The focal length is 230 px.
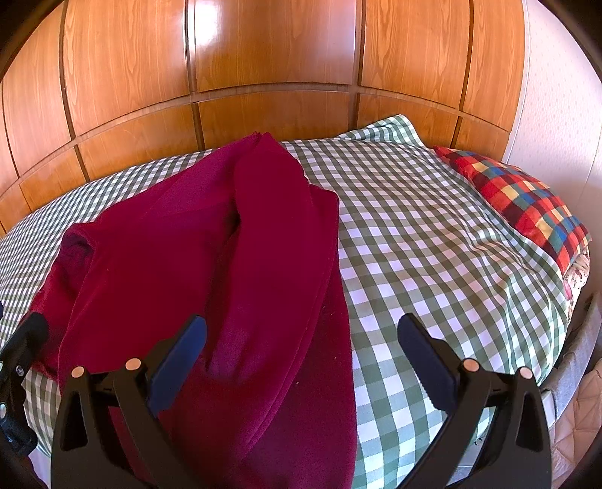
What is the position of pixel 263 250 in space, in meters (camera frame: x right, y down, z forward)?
(-0.033, -0.001, 0.208)

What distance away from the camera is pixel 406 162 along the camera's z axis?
18.07 inches

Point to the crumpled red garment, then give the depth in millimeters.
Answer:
(211, 271), 211 millimeters

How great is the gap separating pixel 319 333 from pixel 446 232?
26.2 centimetres

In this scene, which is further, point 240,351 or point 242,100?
point 242,100

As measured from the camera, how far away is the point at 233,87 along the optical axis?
410 millimetres

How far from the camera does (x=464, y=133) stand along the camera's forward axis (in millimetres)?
585

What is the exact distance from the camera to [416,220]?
1.059ft

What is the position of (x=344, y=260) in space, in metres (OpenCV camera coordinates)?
(0.050, 0.010, 0.260)

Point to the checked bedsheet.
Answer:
(433,245)

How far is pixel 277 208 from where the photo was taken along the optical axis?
248mm

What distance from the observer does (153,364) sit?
0.212 ft

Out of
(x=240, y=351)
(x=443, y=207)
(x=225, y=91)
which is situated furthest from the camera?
(x=225, y=91)

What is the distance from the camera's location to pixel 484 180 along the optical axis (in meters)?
0.368

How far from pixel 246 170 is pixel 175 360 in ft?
0.885

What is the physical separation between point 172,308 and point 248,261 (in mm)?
82

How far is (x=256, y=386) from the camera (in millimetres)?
135

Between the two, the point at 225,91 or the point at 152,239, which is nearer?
the point at 152,239

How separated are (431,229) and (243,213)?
10.44 inches
